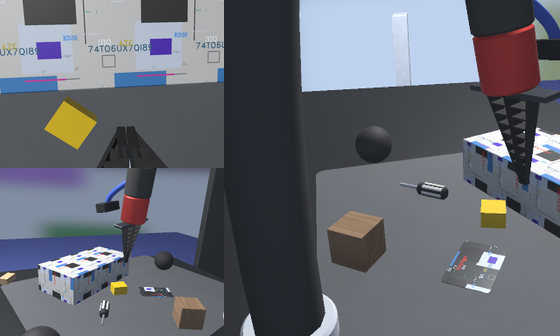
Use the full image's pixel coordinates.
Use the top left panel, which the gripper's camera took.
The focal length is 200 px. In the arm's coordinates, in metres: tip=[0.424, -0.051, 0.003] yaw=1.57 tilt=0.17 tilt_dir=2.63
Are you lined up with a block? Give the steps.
Block: at (71, 123)
Spot straight below the gripper: (114, 105)
Gap right in the image ≈ -0.041 m
Gap up in the image ≈ -0.009 m
Image right, in the arm's axes = (cos(yaw), sin(yaw)) = (cos(1.57), sin(1.57)) = (0.001, 1.000)
Image up, in the arm's axes = (-sin(yaw), cos(yaw)) = (-1.000, 0.001)
Move = gap right * image right + gap up * image up = -0.041 * (0.001, 1.000) + (-0.009) * (-1.000, 0.001) = (0.009, -0.041) m
Target = tip + move = (0.424, -0.051) + (0.009, -0.041) = (0.433, -0.092) m
Length of the move = sqrt(0.009^2 + (-0.041)^2) = 0.042 m
Lined up (within 0.02 m)? 0.042 >= 0.02, so no
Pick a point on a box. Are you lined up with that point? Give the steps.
Box: at (97, 44)
Spot straight below the gripper: (114, 105)
Gap right in the image ≈ -0.019 m
Gap up in the image ≈ 0.059 m
Image right, in the arm's axes = (cos(yaw), sin(yaw)) = (cos(1.57), sin(1.57)) = (0.001, 1.000)
Image up, in the arm's axes = (-sin(yaw), cos(yaw)) = (-1.000, 0.001)
Move = gap right * image right + gap up * image up = -0.019 * (0.001, 1.000) + 0.059 * (-1.000, 0.001) = (-0.059, -0.019) m
Target = tip + move = (0.424, -0.051) + (-0.059, -0.019) = (0.365, -0.070) m
Length of the move = sqrt((-0.059)^2 + (-0.019)^2) = 0.062 m
Lined up (within 0.02 m)? 0.062 >= 0.02, so no
